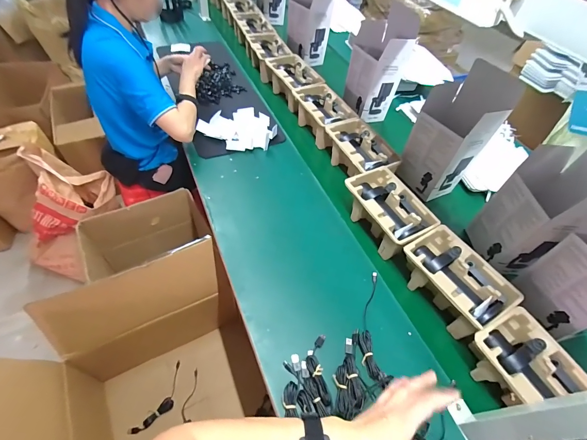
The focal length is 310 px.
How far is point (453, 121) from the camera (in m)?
0.804
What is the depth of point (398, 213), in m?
0.778
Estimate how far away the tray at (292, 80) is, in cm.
122.0
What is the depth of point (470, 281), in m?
0.660
